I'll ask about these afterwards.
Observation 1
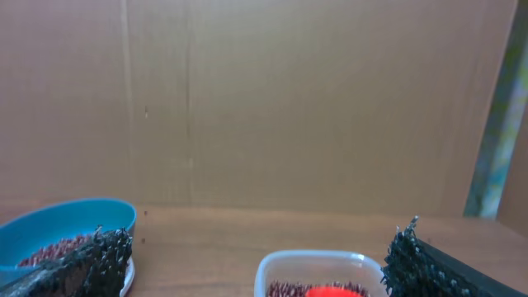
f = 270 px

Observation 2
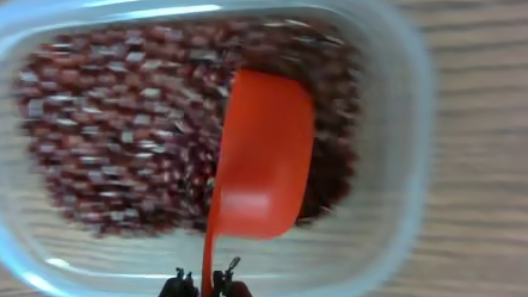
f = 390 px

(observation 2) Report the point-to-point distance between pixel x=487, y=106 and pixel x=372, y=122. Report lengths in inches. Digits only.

2.1

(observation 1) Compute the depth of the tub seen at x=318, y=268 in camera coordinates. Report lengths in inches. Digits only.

14.2

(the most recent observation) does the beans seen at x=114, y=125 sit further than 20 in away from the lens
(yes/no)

no

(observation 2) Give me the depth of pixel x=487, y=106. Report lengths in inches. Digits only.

7.7

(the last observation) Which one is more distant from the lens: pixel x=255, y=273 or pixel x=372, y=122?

pixel x=255, y=273

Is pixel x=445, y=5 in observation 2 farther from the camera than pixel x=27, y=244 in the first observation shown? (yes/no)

no

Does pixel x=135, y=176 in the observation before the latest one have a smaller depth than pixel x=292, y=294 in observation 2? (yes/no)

no

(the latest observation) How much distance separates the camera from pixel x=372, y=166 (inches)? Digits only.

8.0

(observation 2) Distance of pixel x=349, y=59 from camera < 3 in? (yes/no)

no

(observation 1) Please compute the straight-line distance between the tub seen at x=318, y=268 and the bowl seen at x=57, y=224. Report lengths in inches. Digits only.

15.5

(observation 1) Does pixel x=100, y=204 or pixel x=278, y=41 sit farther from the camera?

pixel x=278, y=41

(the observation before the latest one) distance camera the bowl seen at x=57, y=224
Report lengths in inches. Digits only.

16.0

